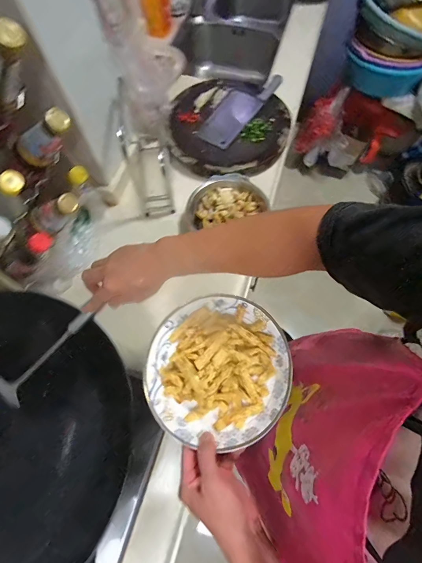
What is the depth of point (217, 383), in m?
0.413
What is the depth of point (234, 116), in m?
0.900
